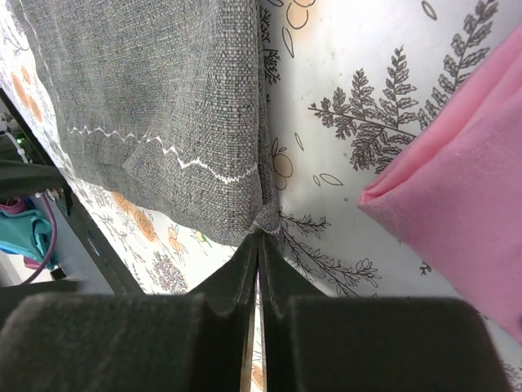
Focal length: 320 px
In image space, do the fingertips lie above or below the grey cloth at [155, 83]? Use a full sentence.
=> In the camera image, the fingertips are below the grey cloth at [155, 83].
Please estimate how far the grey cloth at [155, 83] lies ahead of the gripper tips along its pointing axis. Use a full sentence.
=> The approach-axis offset between the TCP and the grey cloth at [155, 83] is 0.064 m.
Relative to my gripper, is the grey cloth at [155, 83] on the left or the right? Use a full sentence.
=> With respect to the fingers, the grey cloth at [155, 83] is located on the left.
